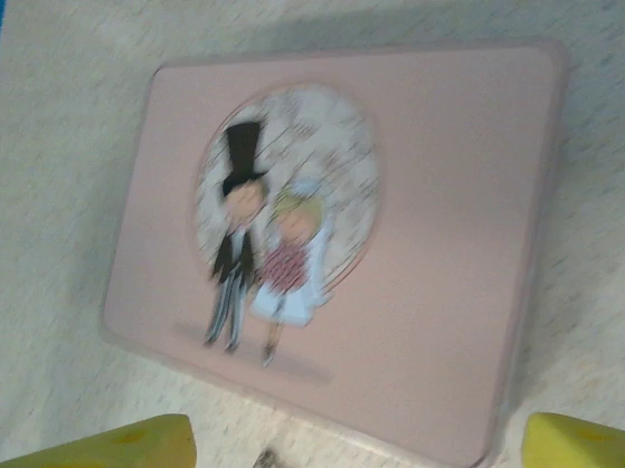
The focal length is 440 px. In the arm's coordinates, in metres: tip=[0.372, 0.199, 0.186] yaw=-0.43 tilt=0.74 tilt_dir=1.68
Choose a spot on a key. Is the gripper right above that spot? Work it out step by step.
Key: at (271, 466)
Spot straight below the gripper: (453, 390)
Error right in the picture ≈ -0.151 m
Error up in the picture ≈ -0.067 m
Picture right, in the arm's axes = (cos(yaw), sin(yaw)) = (cos(-0.43), sin(-0.43)) = (0.909, -0.417)
Picture up, in the arm's axes = (-sin(yaw), cos(yaw)) = (0.417, 0.909)
Move = error right × picture right + error up × picture up = -0.151 × (0.909, -0.417) + (-0.067) × (0.417, 0.909) = (-0.165, 0.002) m
New position = tip + move = (0.372, 0.199) + (-0.165, 0.002) = (0.207, 0.201) m
Distance to move = √((-0.165)² + 0.002²) = 0.165 m
Lined up (within 0.02 m)? 0.165 ≥ 0.02, so no
